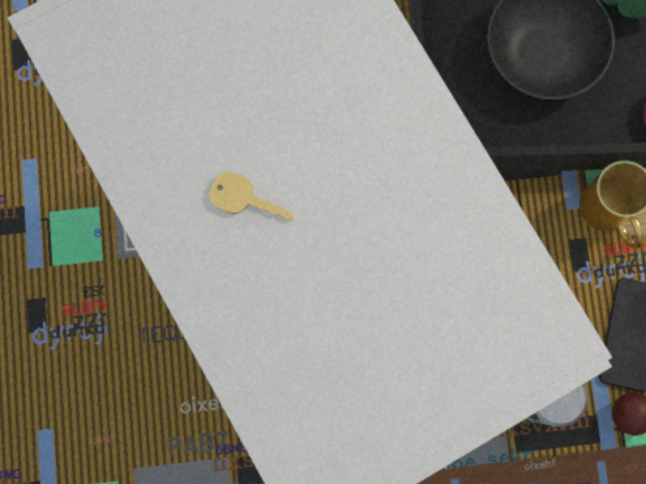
Find the distance between the key at (x=240, y=196) and the camera.
Answer: I'd estimate 0.527 m.
Answer this for the image: the point at (x=392, y=480) closer to the camera than the bowl at (x=551, y=38)? Answer yes or no.
Answer: yes
dist the bowl at (x=551, y=38) to the key at (x=240, y=196)?
Answer: About 0.680 m.
I'd like the distance from the camera to the point at (x=599, y=69).
Answer: Around 0.996 m.
